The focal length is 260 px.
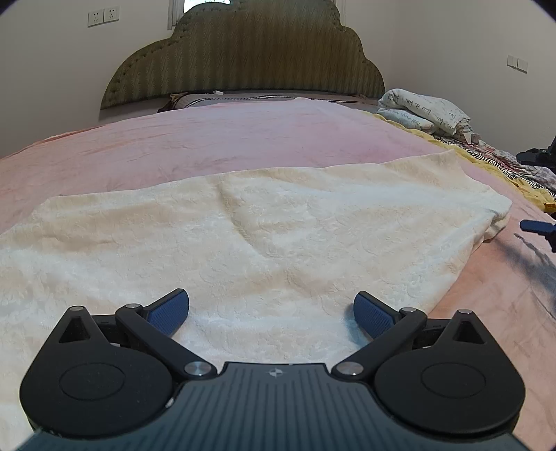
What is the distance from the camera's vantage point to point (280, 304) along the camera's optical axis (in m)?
0.149

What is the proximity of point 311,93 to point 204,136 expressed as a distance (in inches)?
57.50

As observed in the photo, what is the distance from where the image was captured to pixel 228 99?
1.033m

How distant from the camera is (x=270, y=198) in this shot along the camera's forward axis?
0.224m

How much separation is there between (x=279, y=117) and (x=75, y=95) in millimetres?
1174

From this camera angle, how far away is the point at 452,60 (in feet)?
4.073

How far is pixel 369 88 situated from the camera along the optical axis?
1.783 metres

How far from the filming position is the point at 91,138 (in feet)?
1.358

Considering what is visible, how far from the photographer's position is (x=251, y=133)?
0.429 meters

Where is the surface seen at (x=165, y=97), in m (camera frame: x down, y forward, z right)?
(-0.734, 1.165, -0.595)

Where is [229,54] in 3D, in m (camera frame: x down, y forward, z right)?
(-1.006, 1.180, -0.258)

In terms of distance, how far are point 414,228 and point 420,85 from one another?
208.7 cm

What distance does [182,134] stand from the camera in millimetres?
430

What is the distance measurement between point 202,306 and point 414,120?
984 mm

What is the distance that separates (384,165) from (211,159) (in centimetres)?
24.2

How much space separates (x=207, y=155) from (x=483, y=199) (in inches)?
16.26

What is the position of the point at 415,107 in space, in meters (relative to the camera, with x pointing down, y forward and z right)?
(-0.493, 0.815, 0.544)

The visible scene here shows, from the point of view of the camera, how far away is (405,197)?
26.7cm

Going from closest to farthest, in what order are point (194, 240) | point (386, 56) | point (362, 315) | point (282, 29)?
point (362, 315)
point (194, 240)
point (282, 29)
point (386, 56)

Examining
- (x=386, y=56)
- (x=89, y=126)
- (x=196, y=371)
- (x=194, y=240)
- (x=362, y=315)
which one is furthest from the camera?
(x=386, y=56)

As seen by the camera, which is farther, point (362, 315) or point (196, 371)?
point (362, 315)

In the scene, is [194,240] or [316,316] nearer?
[316,316]

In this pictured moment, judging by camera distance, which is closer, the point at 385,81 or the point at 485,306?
the point at 485,306
